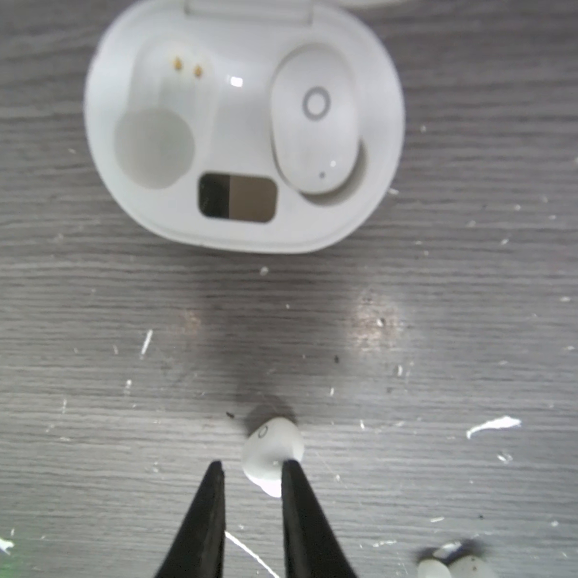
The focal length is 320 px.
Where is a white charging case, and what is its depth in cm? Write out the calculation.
Pixel: (243, 220)
Edges: (85, 126), (403, 126)
Span in the image = 403 - 85 = 318 px
Real span ≈ 6.0 cm
Distance from the camera = focal length · real span / span in the image = 320 · 6.0 / 318 = 6.0 cm
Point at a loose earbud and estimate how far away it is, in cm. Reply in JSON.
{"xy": [271, 446], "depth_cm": 10.3}
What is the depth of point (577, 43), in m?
0.07
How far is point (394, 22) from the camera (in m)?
0.07
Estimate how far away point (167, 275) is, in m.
0.09
